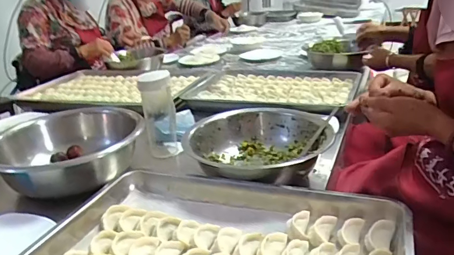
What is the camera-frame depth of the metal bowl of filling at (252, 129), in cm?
79.5
